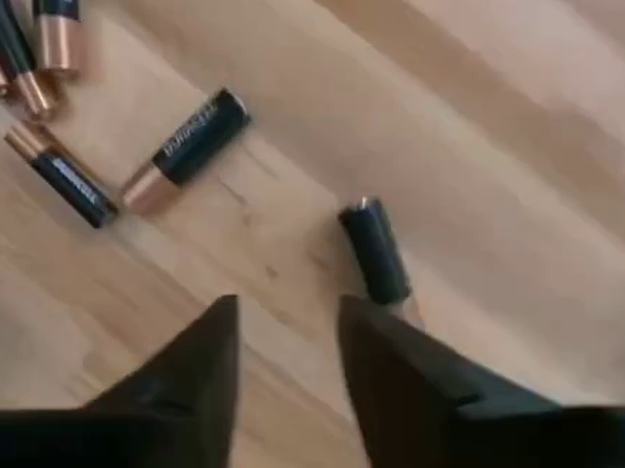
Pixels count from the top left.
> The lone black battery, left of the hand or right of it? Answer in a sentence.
The side of the gripper that the lone black battery is on is the right.
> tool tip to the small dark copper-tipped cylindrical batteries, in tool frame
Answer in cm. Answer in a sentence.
I can touch the small dark copper-tipped cylindrical batteries with my fingertips by moving 8 centimeters to the left, 5 centimeters up and 6 centimeters forward.
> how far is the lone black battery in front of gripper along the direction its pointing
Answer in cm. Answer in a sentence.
Ignoring sideways offset, the lone black battery is ahead of the fingertips along the tool axis by 4 centimeters.
